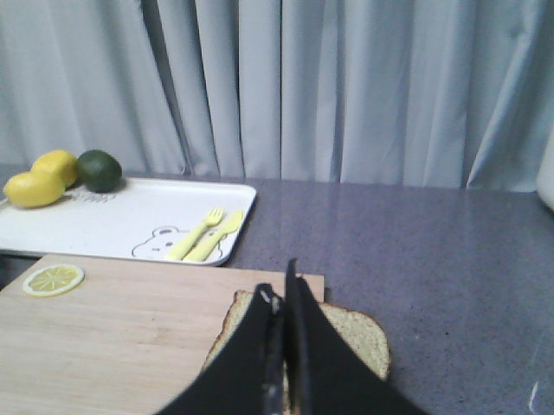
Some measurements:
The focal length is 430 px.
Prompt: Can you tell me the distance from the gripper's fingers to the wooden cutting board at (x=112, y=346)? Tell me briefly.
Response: Looks like 31.2 centimeters.

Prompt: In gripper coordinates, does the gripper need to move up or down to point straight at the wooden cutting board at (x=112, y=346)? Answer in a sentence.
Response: In the end effector's frame, the vertical direction toward the wooden cutting board at (x=112, y=346) is down.

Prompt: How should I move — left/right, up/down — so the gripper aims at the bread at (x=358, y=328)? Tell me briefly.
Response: About 7.0 centimeters to the right and 16.9 centimeters down.

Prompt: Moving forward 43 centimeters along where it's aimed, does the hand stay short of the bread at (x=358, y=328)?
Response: no

